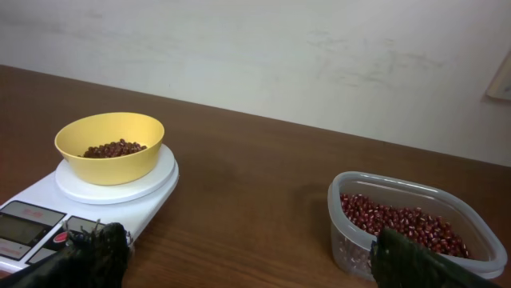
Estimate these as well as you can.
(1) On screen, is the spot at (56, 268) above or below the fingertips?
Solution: below
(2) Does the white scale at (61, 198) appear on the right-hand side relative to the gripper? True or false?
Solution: false
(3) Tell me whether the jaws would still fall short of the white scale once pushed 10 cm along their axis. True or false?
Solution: true
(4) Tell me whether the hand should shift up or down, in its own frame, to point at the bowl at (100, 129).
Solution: down
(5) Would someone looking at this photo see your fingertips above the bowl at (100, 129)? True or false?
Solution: false
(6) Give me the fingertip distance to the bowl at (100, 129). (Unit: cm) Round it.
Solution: 34 cm
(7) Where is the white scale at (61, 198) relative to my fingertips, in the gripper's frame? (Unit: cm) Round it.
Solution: left: 22 cm; down: 11 cm; forward: 17 cm
